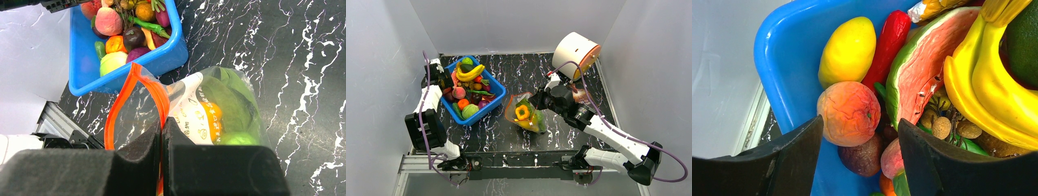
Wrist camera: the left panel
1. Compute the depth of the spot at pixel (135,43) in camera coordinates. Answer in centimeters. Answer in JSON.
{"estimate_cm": 43.3}
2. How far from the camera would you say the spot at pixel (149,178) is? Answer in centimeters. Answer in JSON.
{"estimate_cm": 7.2}
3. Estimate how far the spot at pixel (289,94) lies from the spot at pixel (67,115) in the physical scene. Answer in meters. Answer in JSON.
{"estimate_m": 0.661}
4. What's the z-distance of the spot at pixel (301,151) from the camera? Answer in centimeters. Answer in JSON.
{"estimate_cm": 29.3}
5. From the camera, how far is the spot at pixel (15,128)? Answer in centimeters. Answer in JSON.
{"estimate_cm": 63.2}
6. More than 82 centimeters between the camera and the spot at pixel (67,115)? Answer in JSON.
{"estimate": false}
